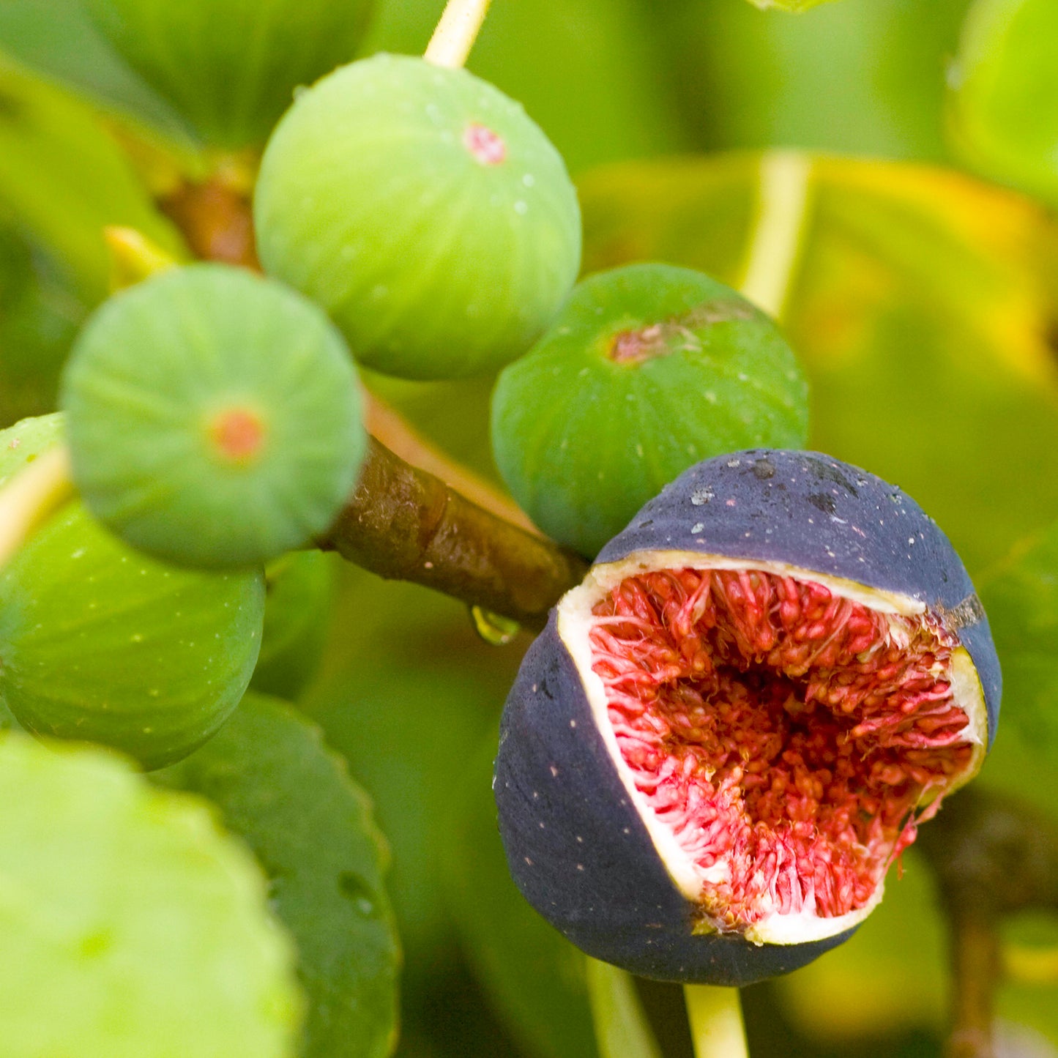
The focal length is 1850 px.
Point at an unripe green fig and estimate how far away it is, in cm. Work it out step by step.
Position in the image: (419, 217)
Edges: (295, 102), (543, 328)
Apparent span = √((543 - 295)² + (328 - 102)²) = 336 px
Actual span ≈ 2.9 cm
Depth = focal length · actual span / apparent span = 1850 · 2.9 / 336 = 16.0 cm
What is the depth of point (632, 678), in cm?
19.3
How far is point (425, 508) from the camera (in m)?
0.183
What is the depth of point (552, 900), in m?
0.178
